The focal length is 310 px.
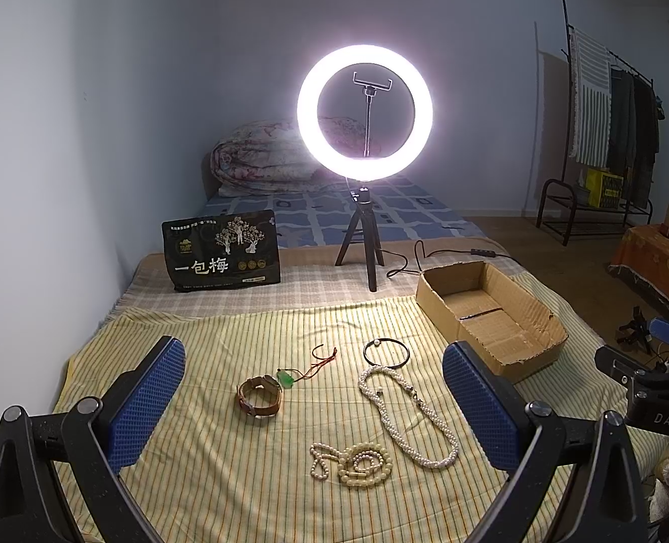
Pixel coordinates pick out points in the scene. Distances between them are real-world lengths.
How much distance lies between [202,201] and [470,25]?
194.9 centimetres

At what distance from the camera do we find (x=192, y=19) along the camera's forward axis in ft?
2.82

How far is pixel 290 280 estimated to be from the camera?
649mm

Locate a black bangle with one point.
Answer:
(386, 354)

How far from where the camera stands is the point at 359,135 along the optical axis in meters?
1.23

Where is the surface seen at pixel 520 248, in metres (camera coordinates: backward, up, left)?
(-1.620, 0.123, -1.121)

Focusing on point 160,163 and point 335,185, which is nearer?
point 160,163

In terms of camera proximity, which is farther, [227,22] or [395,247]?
[227,22]

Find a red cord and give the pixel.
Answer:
(305, 371)

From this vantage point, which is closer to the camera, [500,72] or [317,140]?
[317,140]

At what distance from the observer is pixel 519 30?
4.563 feet

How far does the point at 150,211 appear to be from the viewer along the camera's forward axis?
2.392 ft

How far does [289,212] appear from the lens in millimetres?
1077

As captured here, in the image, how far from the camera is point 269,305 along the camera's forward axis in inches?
22.41

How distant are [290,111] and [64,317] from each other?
1565 millimetres

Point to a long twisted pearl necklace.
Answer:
(403, 418)

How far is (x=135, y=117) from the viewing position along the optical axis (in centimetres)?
59.1

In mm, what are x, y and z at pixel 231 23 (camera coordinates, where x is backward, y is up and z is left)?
(-1249, 1380, 551)

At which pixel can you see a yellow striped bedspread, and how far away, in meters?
[219, 499], 0.248 meters

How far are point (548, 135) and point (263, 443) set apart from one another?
2.59 metres

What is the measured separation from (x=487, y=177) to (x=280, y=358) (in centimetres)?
204.4

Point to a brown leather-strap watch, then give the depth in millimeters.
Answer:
(259, 395), 385 millimeters

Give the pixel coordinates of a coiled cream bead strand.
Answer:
(353, 459)
